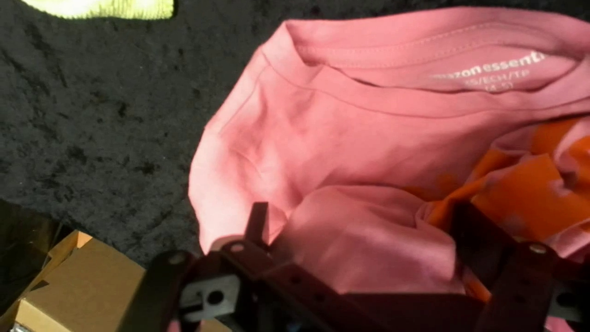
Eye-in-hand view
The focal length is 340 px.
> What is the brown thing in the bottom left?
A cardboard box.
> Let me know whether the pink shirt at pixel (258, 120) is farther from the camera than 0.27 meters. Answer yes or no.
no
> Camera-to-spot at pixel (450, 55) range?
0.124 meters
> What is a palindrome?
It is a word or phrase that reads the same forwards and backwards, such as "level".
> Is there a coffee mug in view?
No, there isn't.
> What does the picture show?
A dark gripper reaches over a pink shirt with an orange pattern, lying on a black fabric surface near a cardboard box and a bit of yellow-green cloth.
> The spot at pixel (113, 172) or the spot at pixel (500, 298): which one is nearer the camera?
the spot at pixel (500, 298)
